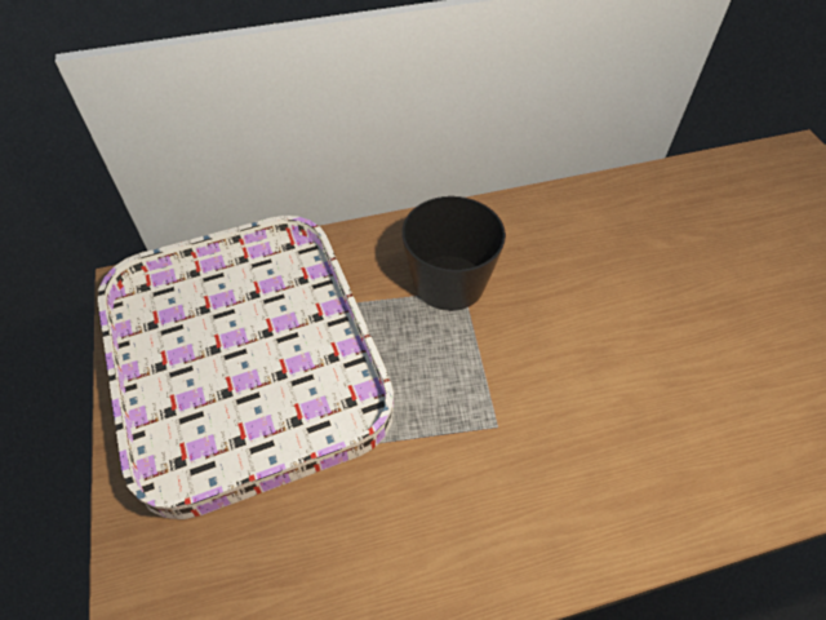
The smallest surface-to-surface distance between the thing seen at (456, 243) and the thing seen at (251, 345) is 8.2 cm.
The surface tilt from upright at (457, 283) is 9°.
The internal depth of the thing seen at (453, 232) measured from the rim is 9.8 cm.
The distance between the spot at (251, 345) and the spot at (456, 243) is 31.1 cm.
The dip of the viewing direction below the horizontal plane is 53°.
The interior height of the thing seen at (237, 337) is 3.0 cm.
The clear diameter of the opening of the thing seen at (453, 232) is 12.4 cm.
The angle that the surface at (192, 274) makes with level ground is 0°.
